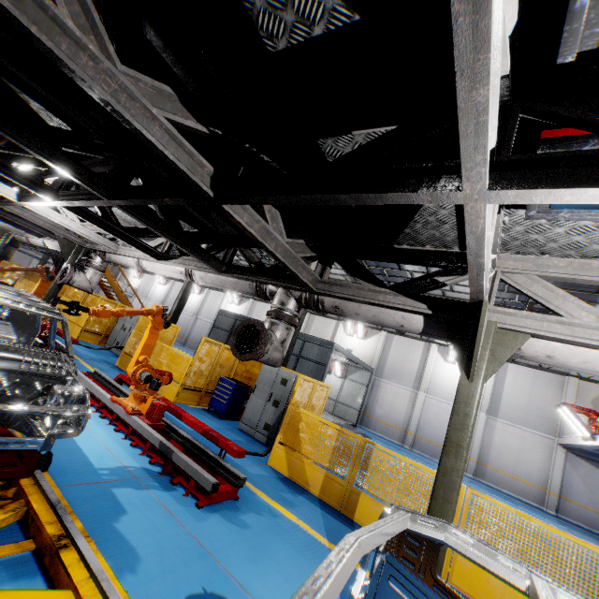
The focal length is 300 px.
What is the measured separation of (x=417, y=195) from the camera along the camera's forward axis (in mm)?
1607

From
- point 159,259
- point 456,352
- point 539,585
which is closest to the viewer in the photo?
point 539,585

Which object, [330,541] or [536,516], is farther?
[536,516]

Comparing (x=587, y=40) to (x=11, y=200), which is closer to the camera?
(x=587, y=40)

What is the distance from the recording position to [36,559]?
103 inches

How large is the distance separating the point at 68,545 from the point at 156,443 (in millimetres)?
2639

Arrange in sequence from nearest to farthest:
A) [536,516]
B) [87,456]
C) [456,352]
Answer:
[456,352] → [87,456] → [536,516]

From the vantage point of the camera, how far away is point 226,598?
2980 millimetres

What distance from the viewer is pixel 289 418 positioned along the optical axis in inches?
292

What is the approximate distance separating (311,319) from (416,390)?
1162 cm

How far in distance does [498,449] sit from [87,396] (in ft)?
77.1

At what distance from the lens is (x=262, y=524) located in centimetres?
454

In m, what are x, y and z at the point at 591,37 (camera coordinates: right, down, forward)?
(1.10, -0.99, 1.13)

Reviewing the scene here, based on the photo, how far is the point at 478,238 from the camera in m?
1.76

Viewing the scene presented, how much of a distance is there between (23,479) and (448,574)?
6.59m

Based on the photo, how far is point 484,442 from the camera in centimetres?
1980

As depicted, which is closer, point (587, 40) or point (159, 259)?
point (587, 40)

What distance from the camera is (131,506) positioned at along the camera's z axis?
12.5ft

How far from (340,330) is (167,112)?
26.3 meters

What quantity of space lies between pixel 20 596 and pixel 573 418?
17.7 m

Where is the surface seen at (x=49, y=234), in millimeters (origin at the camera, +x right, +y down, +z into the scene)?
(-8000, -2079, 9570)

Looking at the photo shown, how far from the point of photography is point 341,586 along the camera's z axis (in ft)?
3.02

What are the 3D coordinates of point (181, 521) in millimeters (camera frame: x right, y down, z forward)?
(-1533, 2877, 3877)
